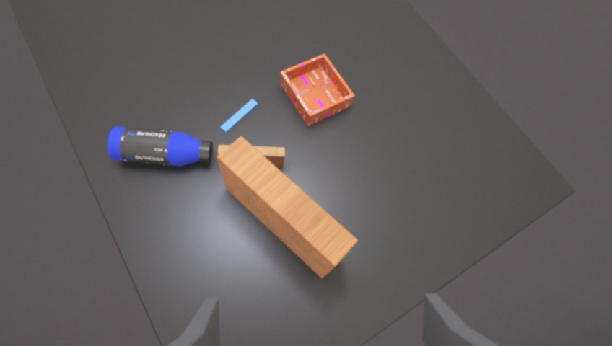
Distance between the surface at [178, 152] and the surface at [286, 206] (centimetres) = 17.8
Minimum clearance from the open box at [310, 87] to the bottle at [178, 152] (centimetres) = 14.1
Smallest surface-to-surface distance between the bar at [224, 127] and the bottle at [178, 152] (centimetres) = 3.5
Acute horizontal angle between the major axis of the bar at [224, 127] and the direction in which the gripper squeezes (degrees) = 49
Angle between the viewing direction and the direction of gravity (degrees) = 23
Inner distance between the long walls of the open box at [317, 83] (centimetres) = 7.1
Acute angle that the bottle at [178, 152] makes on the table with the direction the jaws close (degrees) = 4
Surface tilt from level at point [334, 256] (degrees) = 0
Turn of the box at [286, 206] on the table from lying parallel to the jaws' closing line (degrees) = 43
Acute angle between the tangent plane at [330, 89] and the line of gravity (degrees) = 89
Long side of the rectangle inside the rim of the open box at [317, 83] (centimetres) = 7.9
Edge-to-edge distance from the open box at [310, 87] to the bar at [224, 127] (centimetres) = 5.0
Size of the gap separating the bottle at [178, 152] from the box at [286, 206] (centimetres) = 3.6
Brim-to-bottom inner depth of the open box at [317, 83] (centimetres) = 2.5
